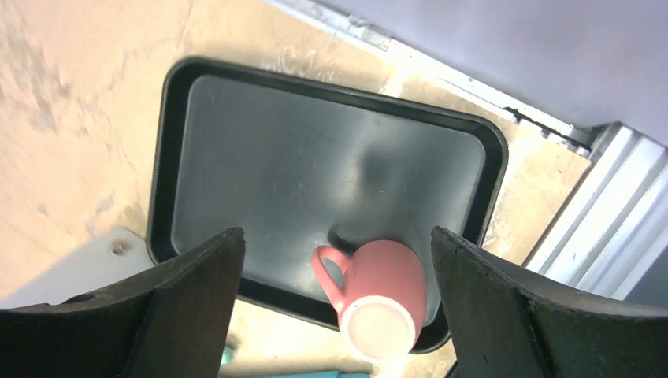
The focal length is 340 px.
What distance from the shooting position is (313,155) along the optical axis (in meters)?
0.352

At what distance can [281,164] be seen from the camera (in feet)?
1.181

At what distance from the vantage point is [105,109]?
38.9cm

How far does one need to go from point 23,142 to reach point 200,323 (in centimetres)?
48.8

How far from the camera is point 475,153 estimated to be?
1.055ft

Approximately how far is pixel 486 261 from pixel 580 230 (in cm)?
28.3

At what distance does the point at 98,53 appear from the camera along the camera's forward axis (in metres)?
0.379

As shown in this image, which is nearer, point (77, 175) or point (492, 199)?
point (492, 199)

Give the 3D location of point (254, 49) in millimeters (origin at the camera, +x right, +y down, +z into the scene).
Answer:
(-87, -147, 345)

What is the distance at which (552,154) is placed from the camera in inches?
12.24

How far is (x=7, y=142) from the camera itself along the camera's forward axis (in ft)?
1.388

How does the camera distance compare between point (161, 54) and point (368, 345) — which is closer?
point (368, 345)

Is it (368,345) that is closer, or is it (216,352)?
(216,352)

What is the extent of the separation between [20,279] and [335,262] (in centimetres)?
44.3

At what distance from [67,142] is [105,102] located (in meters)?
0.076

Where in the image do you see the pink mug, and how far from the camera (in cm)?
(380, 293), 25.9 cm

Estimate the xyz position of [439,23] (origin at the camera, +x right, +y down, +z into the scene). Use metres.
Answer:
(0.088, -0.152, 0.303)

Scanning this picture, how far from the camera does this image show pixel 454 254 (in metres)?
0.115
